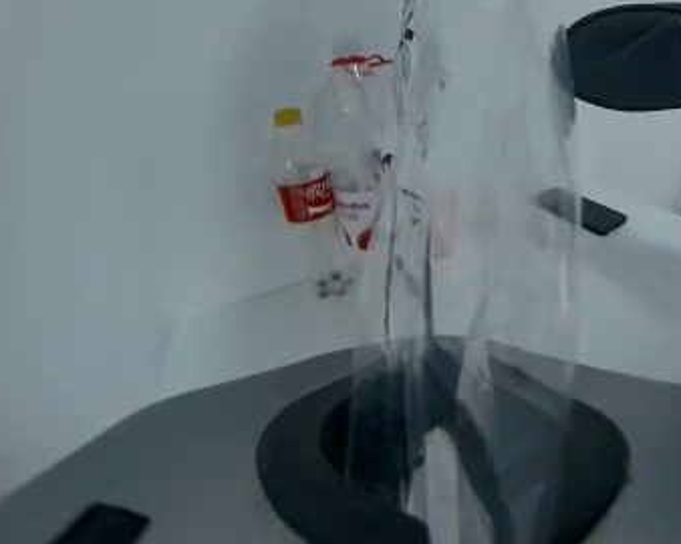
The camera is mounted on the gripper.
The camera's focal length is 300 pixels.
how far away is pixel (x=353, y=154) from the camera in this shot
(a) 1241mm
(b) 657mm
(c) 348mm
(c) 348mm
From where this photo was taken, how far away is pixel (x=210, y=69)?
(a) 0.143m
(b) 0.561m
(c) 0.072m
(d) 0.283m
(d) 0.283m
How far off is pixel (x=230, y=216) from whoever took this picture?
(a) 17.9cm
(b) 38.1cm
(b) 38.1cm
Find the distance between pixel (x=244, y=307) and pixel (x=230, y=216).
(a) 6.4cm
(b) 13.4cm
(b) 13.4cm
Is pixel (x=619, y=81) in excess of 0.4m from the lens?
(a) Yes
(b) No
(b) No
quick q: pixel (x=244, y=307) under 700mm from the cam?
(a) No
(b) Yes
(b) Yes
